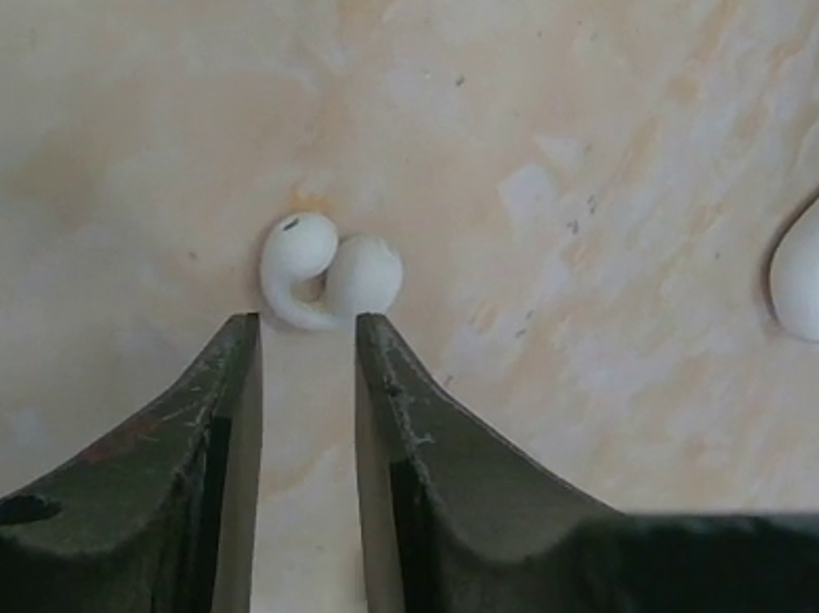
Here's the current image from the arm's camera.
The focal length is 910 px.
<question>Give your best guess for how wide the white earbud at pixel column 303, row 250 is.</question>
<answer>approximately 0.018m</answer>
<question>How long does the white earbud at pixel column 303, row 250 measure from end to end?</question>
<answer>approximately 0.027m</answer>
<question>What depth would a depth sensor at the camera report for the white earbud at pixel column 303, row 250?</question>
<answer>approximately 0.165m</answer>
